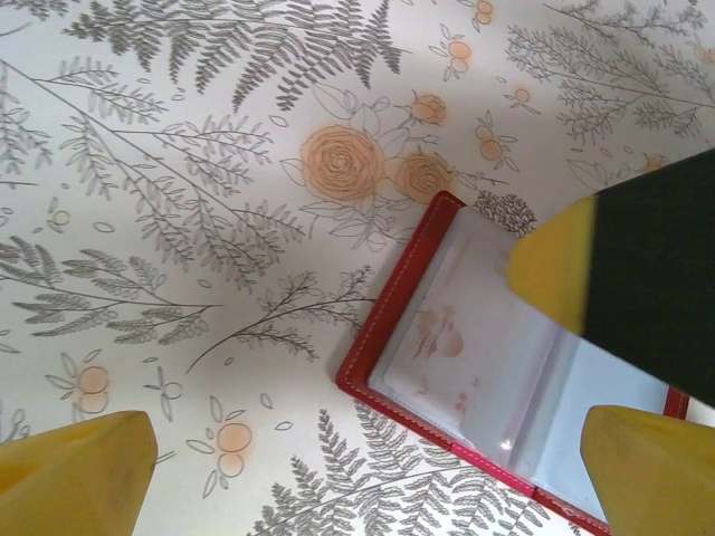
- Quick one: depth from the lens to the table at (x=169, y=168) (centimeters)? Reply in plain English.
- From the viewpoint of this photo, the table at (x=169, y=168) is 19.1cm away.
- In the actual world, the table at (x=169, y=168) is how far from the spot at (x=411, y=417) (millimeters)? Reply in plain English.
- Straight-line distance, the table at (x=169, y=168) to the spot at (x=411, y=417): 150mm.
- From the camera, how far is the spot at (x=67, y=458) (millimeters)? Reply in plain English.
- The distance between the lens and the spot at (x=67, y=458) is 70mm.
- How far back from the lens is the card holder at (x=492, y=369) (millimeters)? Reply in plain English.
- The range from the camera to the card holder at (x=492, y=369) is 190mm.
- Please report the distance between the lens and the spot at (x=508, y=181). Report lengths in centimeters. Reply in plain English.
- The distance between the lens and the spot at (x=508, y=181) is 22.5cm.
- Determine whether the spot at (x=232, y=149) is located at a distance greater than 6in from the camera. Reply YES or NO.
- YES.
